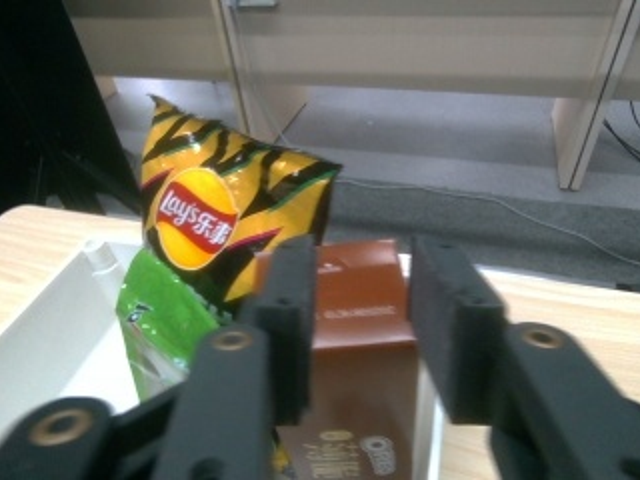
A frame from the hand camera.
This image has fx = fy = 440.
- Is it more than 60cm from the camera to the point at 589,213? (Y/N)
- Y.
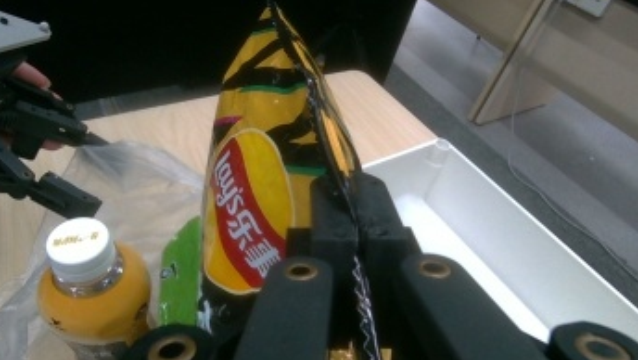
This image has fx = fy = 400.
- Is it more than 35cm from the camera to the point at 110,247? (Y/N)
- N.
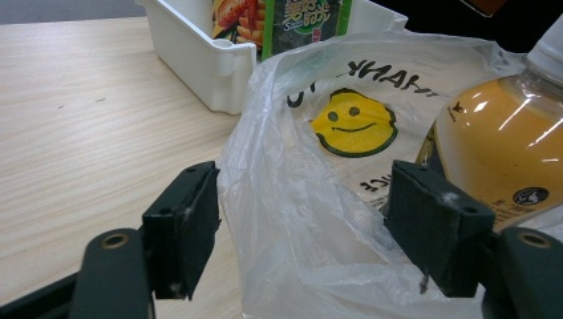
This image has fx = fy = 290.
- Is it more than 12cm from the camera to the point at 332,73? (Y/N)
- Y.
